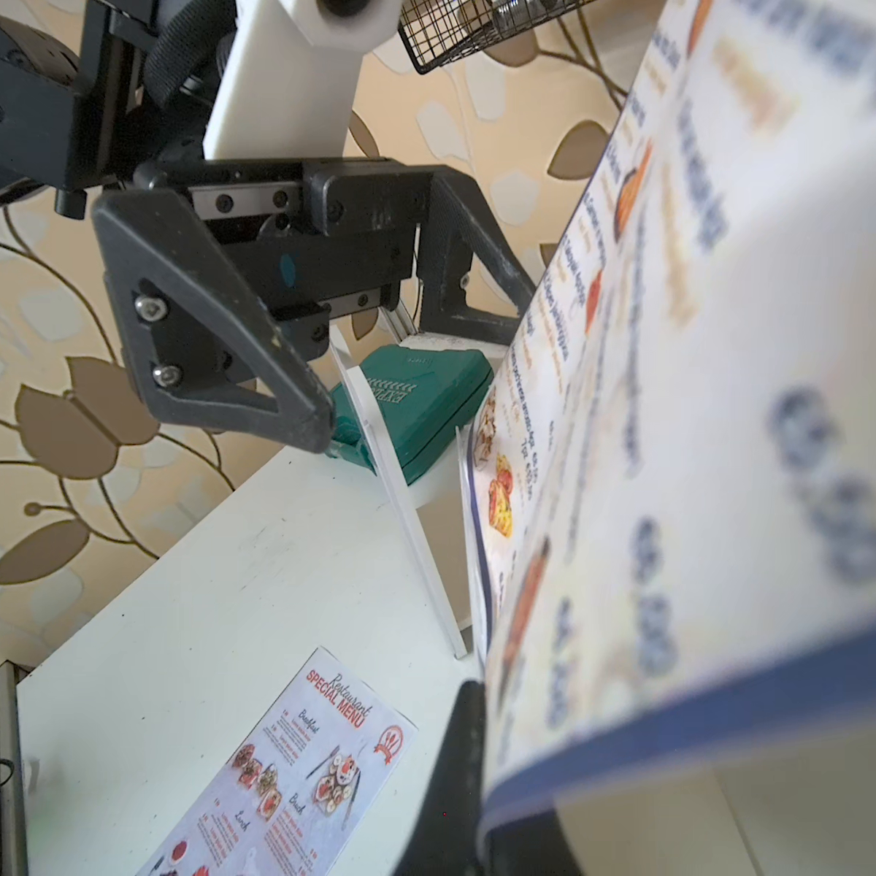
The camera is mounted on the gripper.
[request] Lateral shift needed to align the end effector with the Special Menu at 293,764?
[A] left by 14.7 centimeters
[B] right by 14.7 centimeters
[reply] [A]
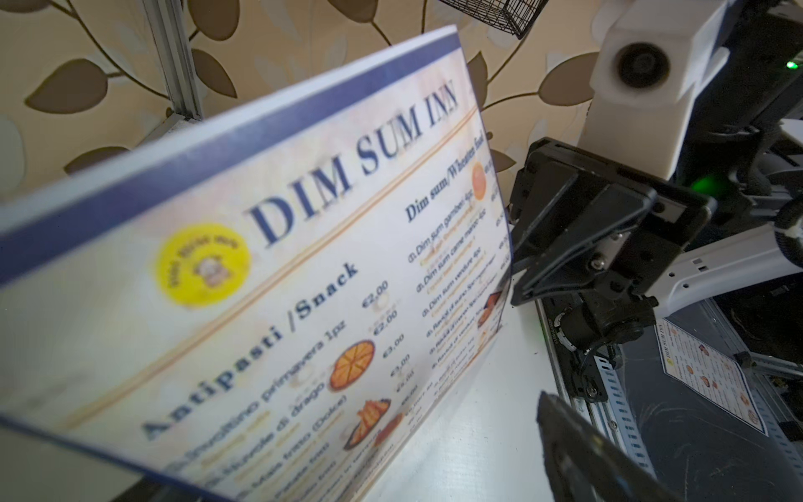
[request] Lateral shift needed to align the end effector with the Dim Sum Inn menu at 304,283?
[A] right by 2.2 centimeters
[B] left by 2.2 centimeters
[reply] [B]
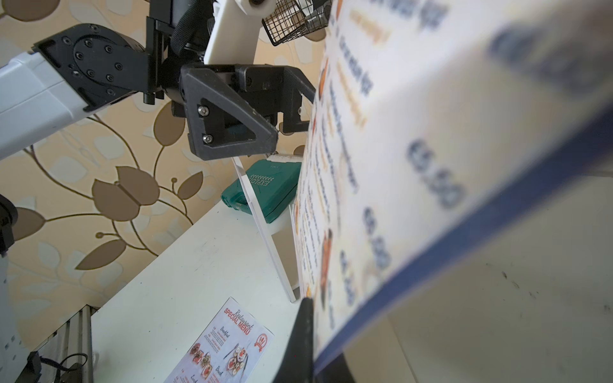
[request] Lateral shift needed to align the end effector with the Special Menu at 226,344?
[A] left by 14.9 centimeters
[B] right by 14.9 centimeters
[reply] [A]
